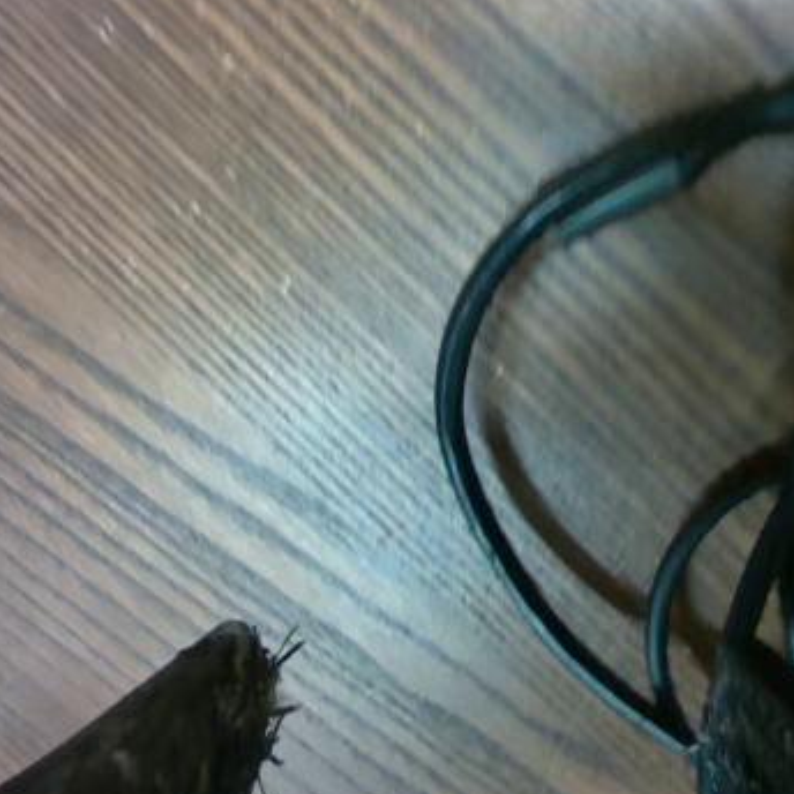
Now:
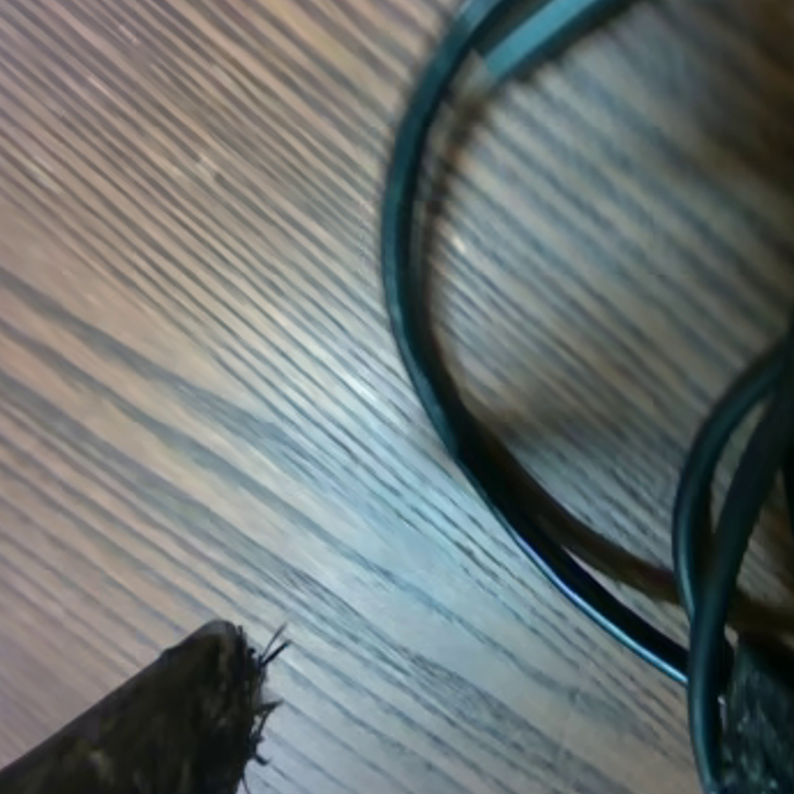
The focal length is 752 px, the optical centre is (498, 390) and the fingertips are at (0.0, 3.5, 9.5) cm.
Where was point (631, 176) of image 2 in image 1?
[642, 333]
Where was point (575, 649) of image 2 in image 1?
[565, 701]
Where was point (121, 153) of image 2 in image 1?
[210, 266]
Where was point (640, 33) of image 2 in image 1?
[657, 228]
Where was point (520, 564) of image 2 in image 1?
[525, 628]
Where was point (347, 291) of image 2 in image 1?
[399, 398]
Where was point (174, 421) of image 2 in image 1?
[224, 489]
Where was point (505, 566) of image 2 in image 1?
[512, 629]
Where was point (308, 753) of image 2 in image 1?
[311, 784]
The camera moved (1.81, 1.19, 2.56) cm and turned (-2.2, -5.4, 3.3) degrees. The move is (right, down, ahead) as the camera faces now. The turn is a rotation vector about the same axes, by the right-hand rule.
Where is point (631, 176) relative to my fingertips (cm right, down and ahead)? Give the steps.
Same point in image 1: (642, 333)
Lens distortion: small
Without the rotation = (642, 333) rotated by (2.2, 5.4, -3.3) degrees = (713, 292)
Disparity in y = 292 - 176 = 116 px
Pixels from centre = 292 - 390 = -98 px
Depth = (focal length * move down - pixels from centre * move ahead) / disparity = (752 * 1.19 - (-98) * 2.56) / 116 = (894.88 - (-250.88)) / 116 = 1145.76 / 116 = 9.9 cm
Right of the camera = (x - centre x) * depth / focal length = (631 - 498) * 9.9 / 752 = 1.8 cm
Down from the camera = (y - centre y) * depth / focal length = (176 - 390) * 9.9 / 752 = -2.8 cm
Offset = (right, down, depth) - fingertips = (1.8, -2.8, 9.9) - (0.0, 3.5, 9.5) = (1.8, -6.3, 0.4) cm
Is that point where the fingertips would close? no
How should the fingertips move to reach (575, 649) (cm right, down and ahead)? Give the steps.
Same point in image 1: (565, 701)
Lens distortion: small
Without the rotation = (565, 701) rotated by (2.2, 5.4, -3.3) degrees = (653, 665)
Disparity in x = 653 - 575 = 78 px
Pixels from centre = 653 - 498 = 155 px
Depth = (focal length * move right - pixels from centre * move ahead) / disparity = (752 * 1.81 - 155 * 2.56) / 78 = (1361.12 - 396.8) / 78 = 964.32 / 78 = 12.4 cm
Right of the camera = (x - centre x) * depth / focal length = (575 - 498) * 12.4 / 752 = 1.3 cm
Down from the camera = (y - centre y) * depth / focal length = (649 - 390) * 12.4 / 752 = 4.3 cm
Offset = (right, down, depth) - fingertips = (1.3, 4.3, 12.4) - (0.0, 3.5, 9.5) = (1.3, 0.8, 2.9) cm
Is that point where the fingertips would close? no
